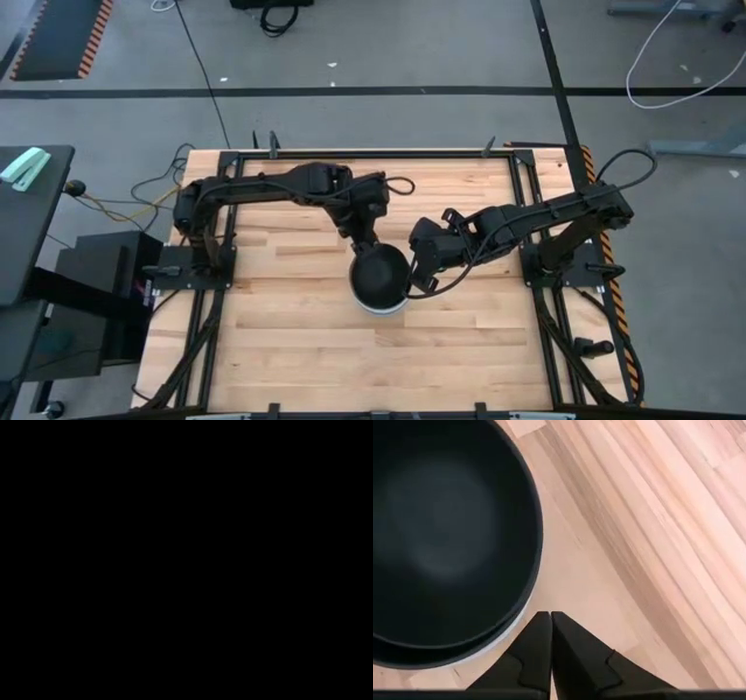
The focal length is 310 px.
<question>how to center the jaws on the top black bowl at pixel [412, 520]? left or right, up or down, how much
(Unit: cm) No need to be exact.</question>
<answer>left 9 centimeters and up 1 centimeter</answer>
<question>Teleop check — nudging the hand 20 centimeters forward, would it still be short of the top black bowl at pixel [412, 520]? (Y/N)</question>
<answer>N</answer>
